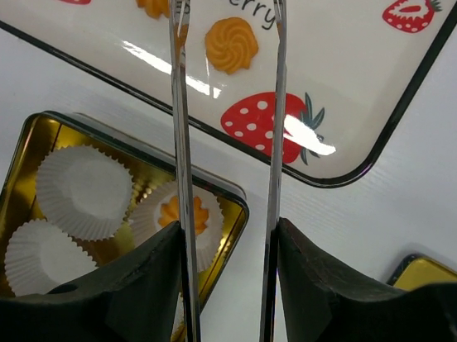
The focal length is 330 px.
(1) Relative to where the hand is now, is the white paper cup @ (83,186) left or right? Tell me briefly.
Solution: The white paper cup @ (83,186) lies to the gripper's left.
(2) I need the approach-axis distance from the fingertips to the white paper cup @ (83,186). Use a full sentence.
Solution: Depth-wise, along the approach, the white paper cup @ (83,186) lies in front of the fingers by 3.6 inches.
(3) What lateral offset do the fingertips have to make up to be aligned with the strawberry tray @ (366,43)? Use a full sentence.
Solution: Seen from the wrist camera, the strawberry tray is offset from the fingertips by 4.2 inches to the right.
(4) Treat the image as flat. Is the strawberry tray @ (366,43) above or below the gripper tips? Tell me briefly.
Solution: The strawberry tray @ (366,43) appears above the gripper tips in the image.
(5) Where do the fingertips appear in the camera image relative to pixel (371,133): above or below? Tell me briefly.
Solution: In the camera image, the fingertips are below pixel (371,133).
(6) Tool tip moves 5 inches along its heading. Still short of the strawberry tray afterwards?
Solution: yes
